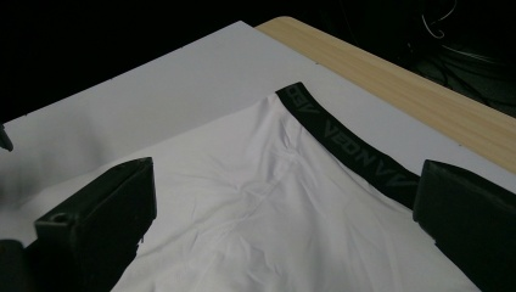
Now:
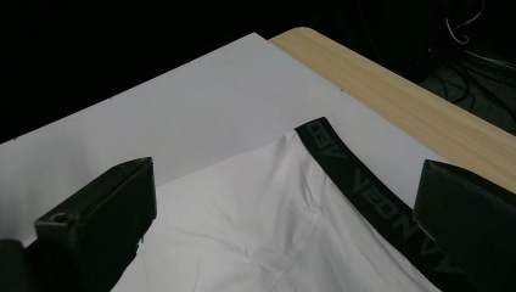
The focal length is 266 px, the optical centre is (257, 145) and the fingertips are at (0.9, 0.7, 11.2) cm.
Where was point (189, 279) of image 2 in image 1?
[187, 207]
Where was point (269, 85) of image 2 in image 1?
[253, 61]
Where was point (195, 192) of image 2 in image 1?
[190, 146]
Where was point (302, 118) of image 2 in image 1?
[281, 84]
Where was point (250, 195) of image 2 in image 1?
[237, 144]
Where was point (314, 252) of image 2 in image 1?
[291, 180]
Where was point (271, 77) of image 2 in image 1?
[256, 55]
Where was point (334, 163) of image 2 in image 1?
[308, 117]
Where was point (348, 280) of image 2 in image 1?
[318, 198]
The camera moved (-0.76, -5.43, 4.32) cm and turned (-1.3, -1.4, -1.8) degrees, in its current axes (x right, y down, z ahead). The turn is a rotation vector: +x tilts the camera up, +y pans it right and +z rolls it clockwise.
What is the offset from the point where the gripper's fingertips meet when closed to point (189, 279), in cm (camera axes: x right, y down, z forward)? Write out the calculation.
Same point in image 1: (187, 207)
Lens distortion: small
Corrected for the turn = (187, 207) rotated by (1.3, 1.4, 1.8) degrees = (192, 198)
Shift in y = 198 - 279 = -81 px
Pixels from centre = 198 - 145 = 53 px
Depth = (focal length · move down - pixels from centre · move ahead) / shift = (266 · (-5.43) - 53 · 4.32) / (-81) = (-1444.38 - 228.96) / (-81) = -1673.34 / (-81) = 20.7 cm
Right of the camera = (x - centre x) · depth / focal length = (189 - 257) · 20.7 / 266 = -5.3 cm
Down from the camera = (y - centre y) · depth / focal length = (279 - 145) · 20.7 / 266 = 10.4 cm
From the fingertips = (right, down, depth) - fingertips = (-5.3, 10.4, 20.7) - (0.9, 0.7, 11.2) = (-6.2, 9.7, 9.5) cm
If I closed now, would that point be between the fingertips? no
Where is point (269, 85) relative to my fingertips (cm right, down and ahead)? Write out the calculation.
Same point in image 1: (253, 61)
Lens distortion: small
Corrected for the turn = (253, 61) rotated by (1.3, 1.4, 1.8) degrees = (262, 54)
Shift in y = 54 - 85 = -31 px
Pixels from centre = 54 - 145 = -91 px
Depth = (focal length · move down - pixels from centre · move ahead) / shift = (266 · (-5.43) - (-91) · 4.32) / (-31) = (-1444.38 - (-393.12)) / (-31) = -1051.26 / (-31) = 33.9 cm
Right of the camera = (x - centre x) · depth / focal length = (269 - 257) · 33.9 / 266 = 1.5 cm
Down from the camera = (y - centre y) · depth / focal length = (85 - 145) · 33.9 / 266 = -7.6 cm
From the fingertips = (right, down, depth) - fingertips = (1.5, -7.6, 33.9) - (0.9, 0.7, 11.2) = (0.6, -8.3, 22.7) cm
If I closed now, would that point be between the fingertips? no
